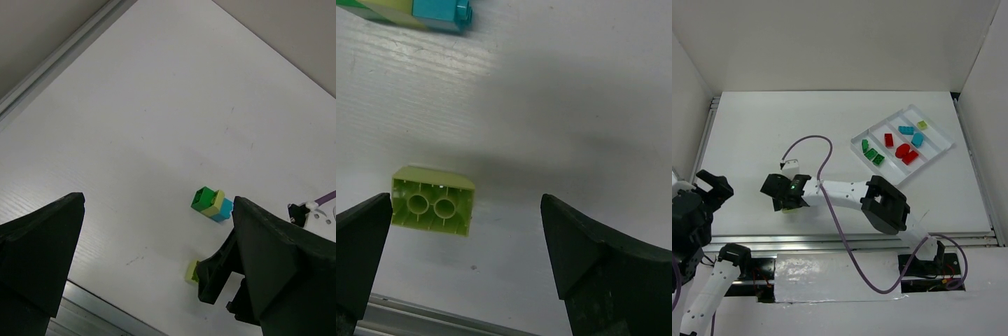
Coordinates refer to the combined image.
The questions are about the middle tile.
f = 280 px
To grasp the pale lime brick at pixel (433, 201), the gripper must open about 4.7 centimetres.
